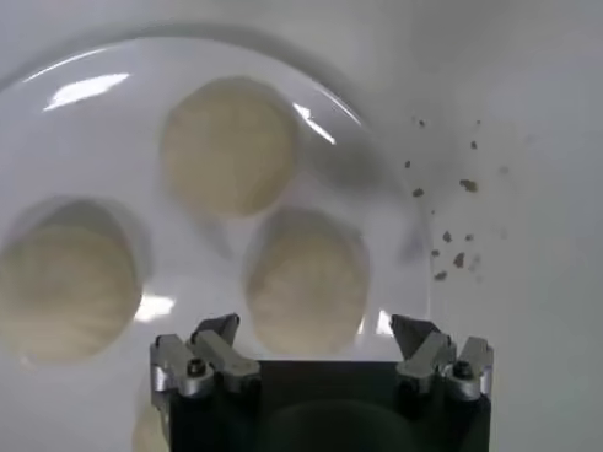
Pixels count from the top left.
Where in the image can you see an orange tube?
I can't spot any orange tube.

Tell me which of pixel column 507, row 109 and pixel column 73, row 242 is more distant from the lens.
Pixel column 507, row 109 sits farther back.

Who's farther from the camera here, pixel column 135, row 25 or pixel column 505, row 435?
I think pixel column 505, row 435.

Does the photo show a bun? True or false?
True

